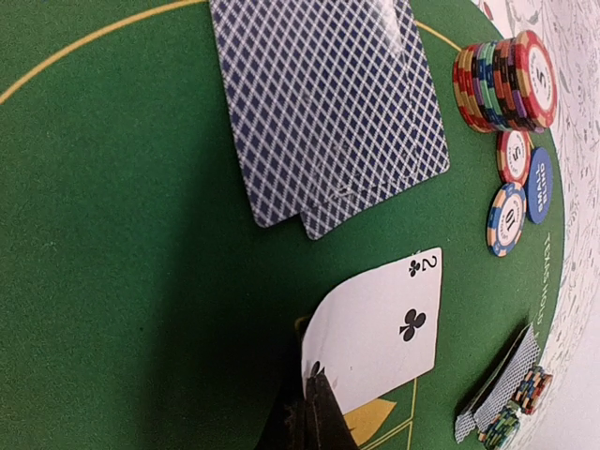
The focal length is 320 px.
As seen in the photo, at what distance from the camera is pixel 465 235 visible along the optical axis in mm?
129

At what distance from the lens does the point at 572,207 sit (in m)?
0.225

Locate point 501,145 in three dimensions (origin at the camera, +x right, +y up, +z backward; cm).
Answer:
(9.7, 3.8, -13.2)

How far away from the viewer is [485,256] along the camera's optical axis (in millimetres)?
142

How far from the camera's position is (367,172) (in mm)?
94

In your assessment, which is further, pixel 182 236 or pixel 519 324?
pixel 519 324

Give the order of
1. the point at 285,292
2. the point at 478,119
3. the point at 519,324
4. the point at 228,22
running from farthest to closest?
the point at 519,324 → the point at 478,119 → the point at 285,292 → the point at 228,22

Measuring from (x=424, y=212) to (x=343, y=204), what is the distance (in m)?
0.039

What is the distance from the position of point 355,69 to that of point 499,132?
0.096m

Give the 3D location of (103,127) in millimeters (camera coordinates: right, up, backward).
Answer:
(-45, 22, -61)

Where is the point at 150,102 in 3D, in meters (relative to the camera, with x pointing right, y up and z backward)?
(-0.035, 0.028, -0.066)

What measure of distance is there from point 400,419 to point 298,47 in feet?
0.533

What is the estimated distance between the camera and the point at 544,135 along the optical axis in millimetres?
166

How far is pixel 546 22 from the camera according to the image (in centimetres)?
16.8

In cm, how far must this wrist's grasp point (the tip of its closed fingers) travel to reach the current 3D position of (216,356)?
3.1

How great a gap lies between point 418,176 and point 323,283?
0.158 feet

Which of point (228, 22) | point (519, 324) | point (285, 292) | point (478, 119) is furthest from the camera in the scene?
point (519, 324)

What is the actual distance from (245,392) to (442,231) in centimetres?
9.5

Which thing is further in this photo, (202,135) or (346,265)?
(346,265)

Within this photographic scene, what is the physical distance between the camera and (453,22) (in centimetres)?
11.0

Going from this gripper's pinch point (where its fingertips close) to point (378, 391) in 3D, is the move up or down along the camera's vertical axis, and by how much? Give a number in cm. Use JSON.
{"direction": "down", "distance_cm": 1.8}

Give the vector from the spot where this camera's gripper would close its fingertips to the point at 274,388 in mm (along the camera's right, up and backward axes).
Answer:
(-10, -1, -1)

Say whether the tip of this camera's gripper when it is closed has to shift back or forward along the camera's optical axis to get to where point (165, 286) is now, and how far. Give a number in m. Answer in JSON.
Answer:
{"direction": "back", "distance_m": 0.020}

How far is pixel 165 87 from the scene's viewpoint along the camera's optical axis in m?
0.066

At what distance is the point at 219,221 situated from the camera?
0.257 feet
